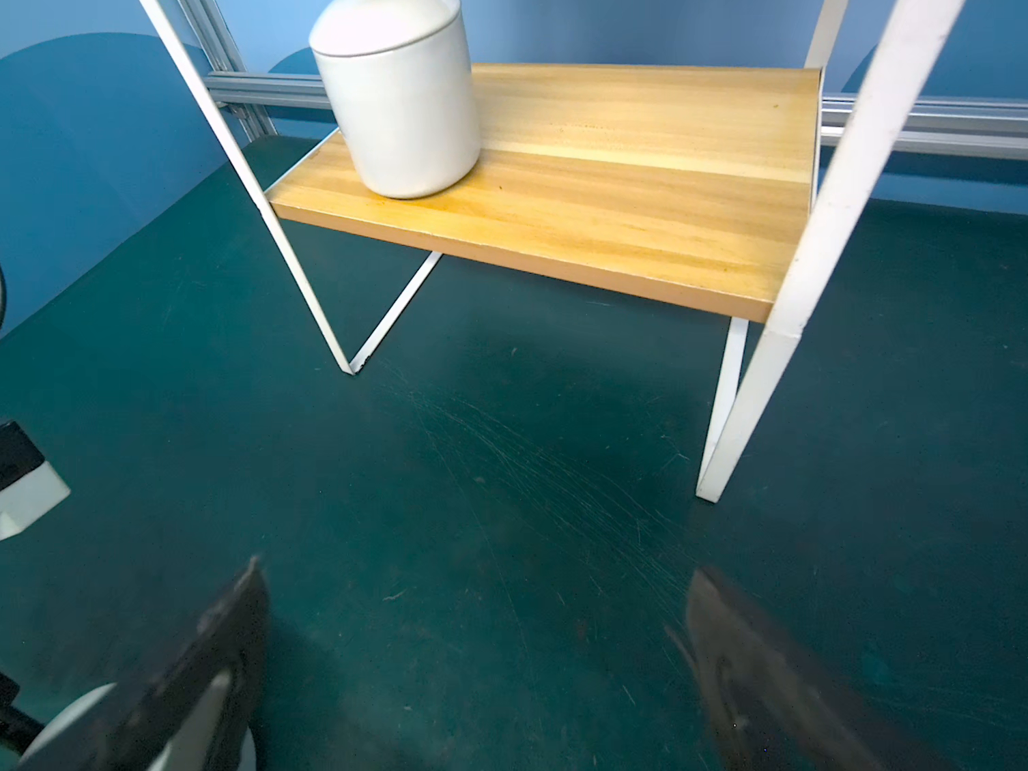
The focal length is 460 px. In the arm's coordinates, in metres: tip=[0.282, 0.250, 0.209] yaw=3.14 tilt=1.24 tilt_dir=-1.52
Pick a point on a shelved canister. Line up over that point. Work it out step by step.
Shelved canister: at (398, 96)
Going straight down, the gripper lands at: (531, 733)
Gap right in the picture ≈ -0.032 m
Gap up in the picture ≈ 0.206 m
Picture right, in the arm's axes = (cos(yaw), sin(yaw)) = (cos(3.14), sin(3.14)) = (-1.000, 0.002)
Picture up, in the arm's axes = (-sin(yaw), cos(yaw)) = (-0.002, -1.000)
Move = gap right × picture right + gap up × picture up = -0.032 × (-1.000, 0.002) + 0.206 × (-0.002, -1.000) = (0.032, -0.206) m
New position = tip + move = (0.282, 0.250) + (0.032, -0.206) = (0.314, 0.044) m
Length of the move = √(0.032² + (-0.206)²) = 0.208 m
Already lined up (within 0.02 m)? 0.208 ≥ 0.02, so no
